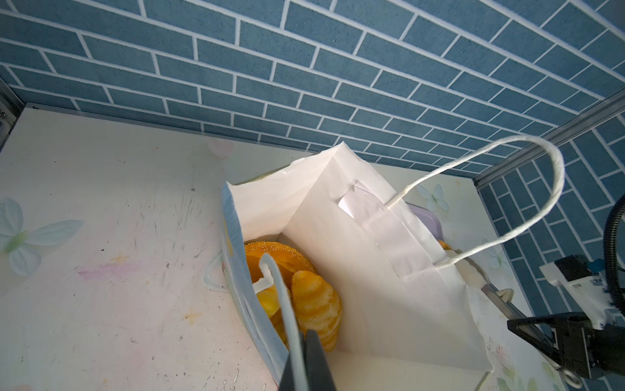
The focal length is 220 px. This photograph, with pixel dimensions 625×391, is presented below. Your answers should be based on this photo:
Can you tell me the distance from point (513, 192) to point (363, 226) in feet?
2.564

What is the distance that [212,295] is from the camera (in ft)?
1.163

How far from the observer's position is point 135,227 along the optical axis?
1.180 ft

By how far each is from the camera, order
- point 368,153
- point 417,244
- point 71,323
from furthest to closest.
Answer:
point 368,153, point 71,323, point 417,244

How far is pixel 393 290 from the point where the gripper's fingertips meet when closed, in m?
0.146

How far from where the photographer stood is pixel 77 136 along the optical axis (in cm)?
39.0

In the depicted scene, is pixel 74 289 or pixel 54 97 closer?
pixel 74 289

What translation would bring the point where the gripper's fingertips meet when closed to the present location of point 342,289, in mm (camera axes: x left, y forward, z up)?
(-50, 191, -41)

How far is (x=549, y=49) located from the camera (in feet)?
1.296

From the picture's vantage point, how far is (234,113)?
0.447 meters

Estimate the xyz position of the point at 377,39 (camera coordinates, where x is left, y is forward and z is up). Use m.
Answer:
(-0.116, 0.350, 0.260)

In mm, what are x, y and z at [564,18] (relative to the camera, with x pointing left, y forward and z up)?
(-414, 352, 291)

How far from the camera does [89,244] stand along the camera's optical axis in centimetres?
33.1

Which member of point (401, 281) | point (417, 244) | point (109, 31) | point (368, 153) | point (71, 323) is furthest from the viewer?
point (368, 153)

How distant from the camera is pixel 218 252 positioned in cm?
38.4

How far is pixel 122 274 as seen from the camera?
1.078 ft

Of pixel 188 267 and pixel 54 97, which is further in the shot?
pixel 54 97

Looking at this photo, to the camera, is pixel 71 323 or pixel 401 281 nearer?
pixel 401 281

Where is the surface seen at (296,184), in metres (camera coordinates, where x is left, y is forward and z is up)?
(0.007, 0.210, 0.025)

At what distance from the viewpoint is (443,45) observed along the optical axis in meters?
0.367

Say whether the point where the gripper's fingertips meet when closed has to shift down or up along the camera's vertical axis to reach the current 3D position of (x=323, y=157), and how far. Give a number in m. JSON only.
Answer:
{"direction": "up", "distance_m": 0.095}

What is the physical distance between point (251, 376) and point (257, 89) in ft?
1.478

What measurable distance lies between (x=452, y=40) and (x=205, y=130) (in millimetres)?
486

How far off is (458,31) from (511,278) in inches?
23.92

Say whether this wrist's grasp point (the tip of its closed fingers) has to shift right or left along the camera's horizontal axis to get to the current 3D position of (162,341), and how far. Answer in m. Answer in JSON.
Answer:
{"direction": "left", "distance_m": 0.202}

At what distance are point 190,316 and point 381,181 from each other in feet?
1.080

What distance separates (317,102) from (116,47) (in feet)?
1.090
